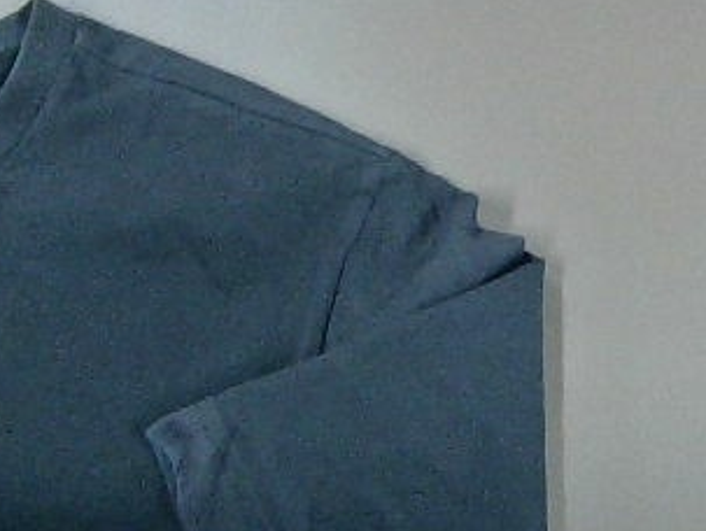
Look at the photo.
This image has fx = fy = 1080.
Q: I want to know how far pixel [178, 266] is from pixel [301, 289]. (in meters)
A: 0.04 meters
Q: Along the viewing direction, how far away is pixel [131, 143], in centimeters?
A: 39 centimeters
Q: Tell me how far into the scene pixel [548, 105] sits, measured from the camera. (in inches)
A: 15 inches
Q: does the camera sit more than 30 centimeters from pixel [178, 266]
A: yes
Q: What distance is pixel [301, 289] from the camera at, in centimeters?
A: 37 centimeters
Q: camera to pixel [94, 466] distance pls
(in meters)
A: 0.36 meters
